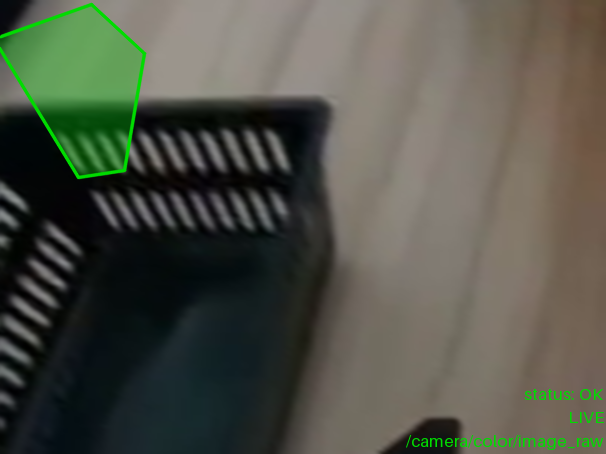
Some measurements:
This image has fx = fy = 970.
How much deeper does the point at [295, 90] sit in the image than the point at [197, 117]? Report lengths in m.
0.074
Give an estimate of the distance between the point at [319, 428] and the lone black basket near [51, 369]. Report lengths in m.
0.095
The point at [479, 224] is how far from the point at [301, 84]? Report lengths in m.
0.101
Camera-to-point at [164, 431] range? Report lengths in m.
0.299
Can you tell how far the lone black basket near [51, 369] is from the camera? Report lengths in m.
0.325
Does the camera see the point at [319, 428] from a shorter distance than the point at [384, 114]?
yes
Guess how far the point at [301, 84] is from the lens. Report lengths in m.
0.370
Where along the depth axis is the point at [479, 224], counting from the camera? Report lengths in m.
0.302
